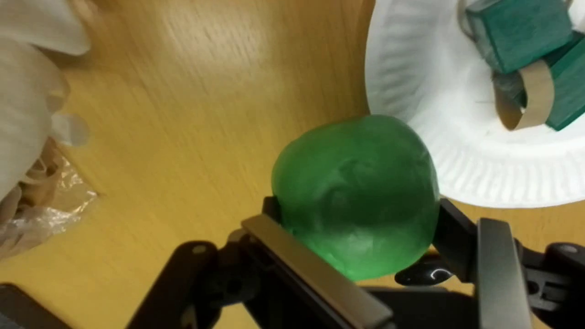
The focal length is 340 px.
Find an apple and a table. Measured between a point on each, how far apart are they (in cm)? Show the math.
Apple: pixel (356, 196), depth ≈ 13.2 cm
Table: pixel (205, 183), depth ≈ 26.5 cm
Offset across the image ≈ 9.4 cm
Depth offset = 26.5 - 13.2 = 13.3 cm
Distance = sqrt(offset across the image^2 + depth offset^2) = sqrt(9.4^2 + 13.3^2) = 16.3 cm
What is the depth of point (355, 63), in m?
0.201
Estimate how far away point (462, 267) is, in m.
0.137
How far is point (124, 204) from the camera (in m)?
0.285
